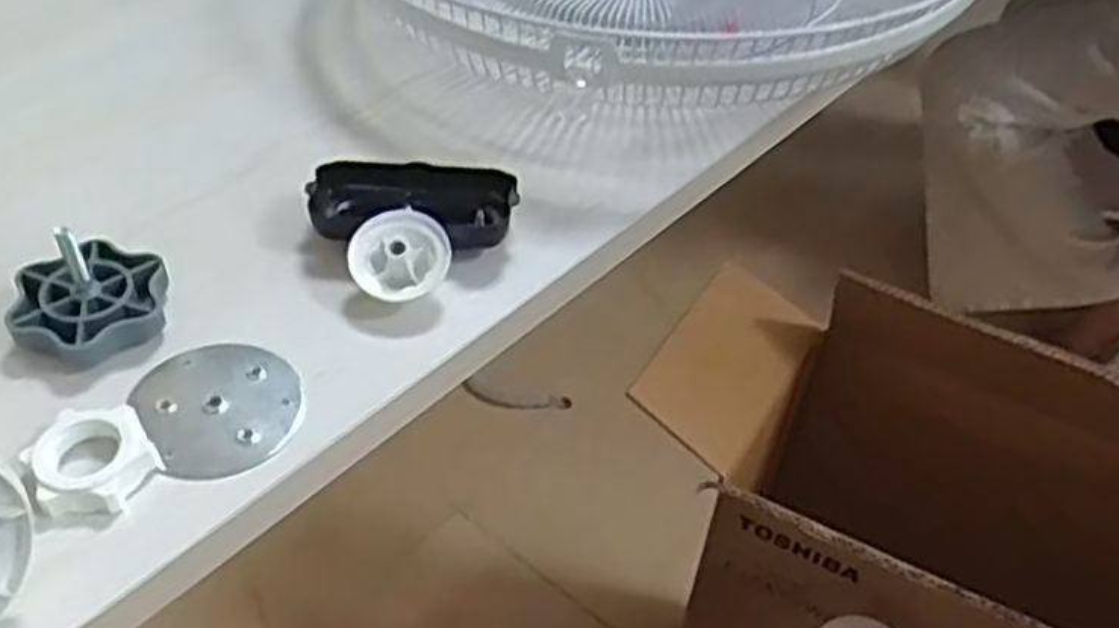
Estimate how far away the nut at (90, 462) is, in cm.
44.8
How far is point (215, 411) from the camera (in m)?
0.475
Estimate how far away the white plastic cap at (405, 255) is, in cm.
52.0
